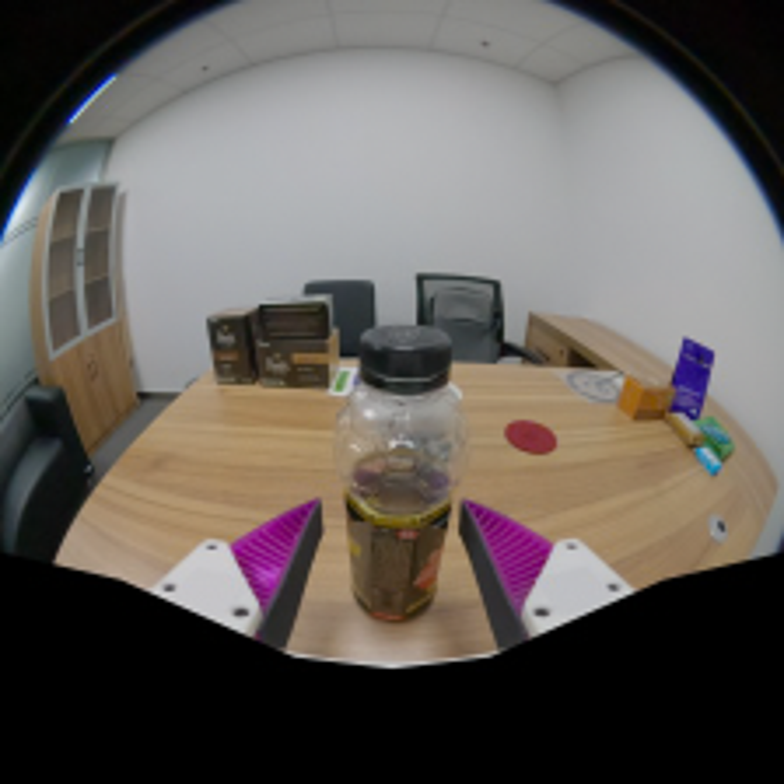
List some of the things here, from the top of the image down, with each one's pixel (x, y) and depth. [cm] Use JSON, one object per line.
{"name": "black mesh office chair", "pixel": [467, 309], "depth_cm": 127.0}
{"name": "black mesh office chair", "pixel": [355, 309], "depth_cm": 148.8}
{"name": "dark brown box", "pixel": [288, 316], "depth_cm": 52.1}
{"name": "dark brown box", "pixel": [232, 330], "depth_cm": 53.2}
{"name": "wooden cabinet", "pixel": [544, 337], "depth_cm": 128.6}
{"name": "dark brown box", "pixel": [281, 362], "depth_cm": 55.8}
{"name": "orange box", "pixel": [645, 400], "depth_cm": 47.1}
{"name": "red round coaster", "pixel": [526, 435], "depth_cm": 45.7}
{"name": "plastic bottle", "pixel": [400, 435], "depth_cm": 12.7}

